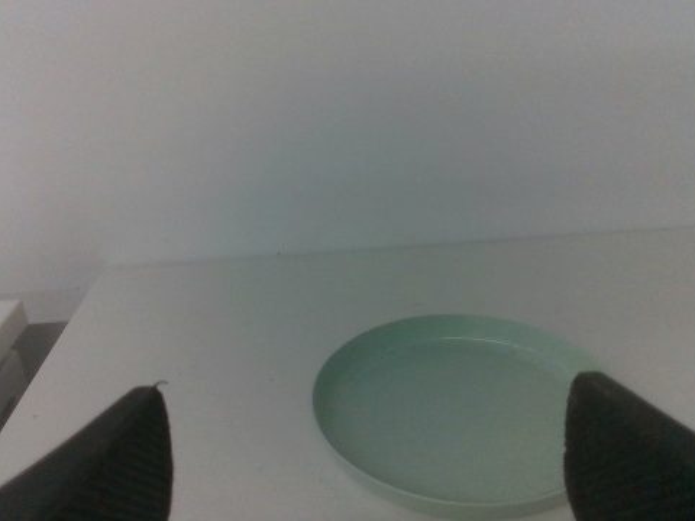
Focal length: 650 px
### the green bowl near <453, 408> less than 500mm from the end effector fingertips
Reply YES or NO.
YES

